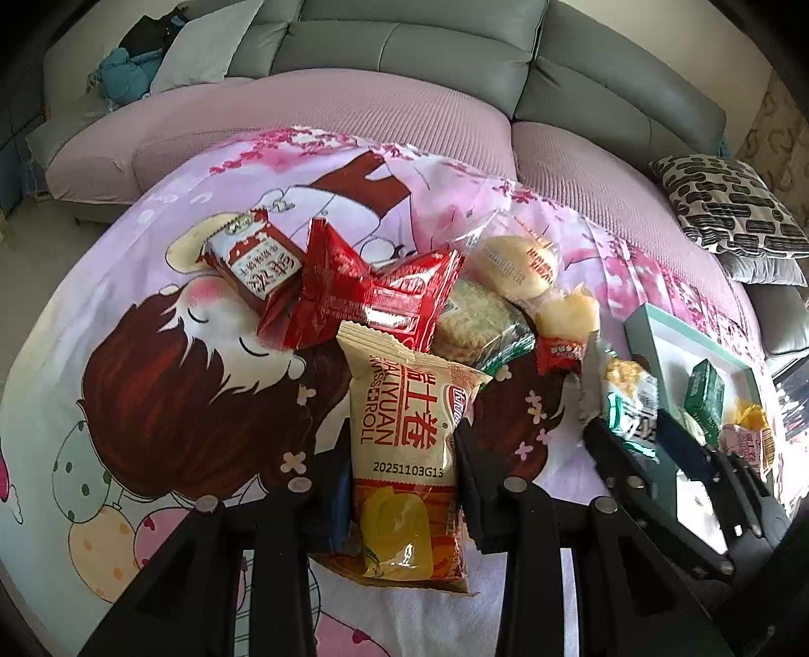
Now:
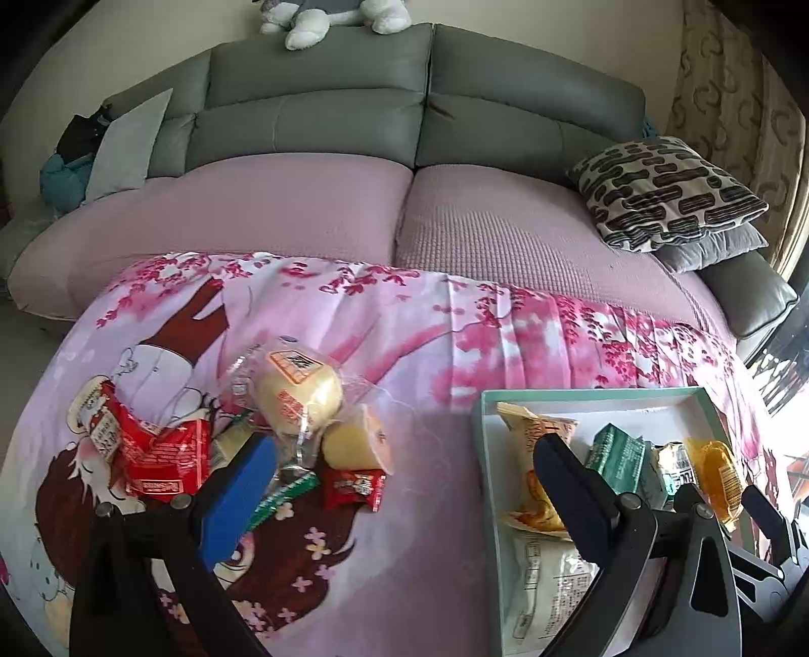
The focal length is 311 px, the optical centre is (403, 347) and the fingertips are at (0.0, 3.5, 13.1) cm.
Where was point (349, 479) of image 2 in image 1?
[567, 345]
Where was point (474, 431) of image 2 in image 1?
[632, 335]
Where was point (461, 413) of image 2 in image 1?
[618, 319]
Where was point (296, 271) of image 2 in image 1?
[461, 168]
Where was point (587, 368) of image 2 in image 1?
[683, 319]
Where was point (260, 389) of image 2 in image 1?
[497, 246]
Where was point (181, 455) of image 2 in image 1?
[429, 284]
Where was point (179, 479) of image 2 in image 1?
[418, 315]
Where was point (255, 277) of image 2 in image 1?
[417, 162]
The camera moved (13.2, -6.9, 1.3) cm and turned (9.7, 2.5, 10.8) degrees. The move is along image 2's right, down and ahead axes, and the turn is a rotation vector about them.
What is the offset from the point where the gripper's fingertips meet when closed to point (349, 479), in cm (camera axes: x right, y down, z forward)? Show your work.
Same point in image 1: (567, 345)
Lens distortion: too large to triangulate
Depth ≈ 17.4 cm
Right of the camera ≈ -3.3 cm
Down from the camera ≈ 8.0 cm
From the fingertips = (right, down, depth) - fingertips = (-3.3, 8.0, 17.4) - (0.0, 3.5, 13.1) = (-3.3, 4.5, 4.3) cm
If I closed now, would that point be between the fingertips? no
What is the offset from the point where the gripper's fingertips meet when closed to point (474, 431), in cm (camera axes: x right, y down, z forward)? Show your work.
Same point in image 1: (632, 335)
Lens distortion: too large to triangulate
Depth ≈ 20.8 cm
Right of the camera ≈ 5.0 cm
Down from the camera ≈ 5.9 cm
From the fingertips = (right, down, depth) - fingertips = (5.0, 5.9, 20.8) - (0.0, 3.5, 13.1) = (5.0, 2.4, 7.7) cm
If I closed now, would that point be between the fingertips? no
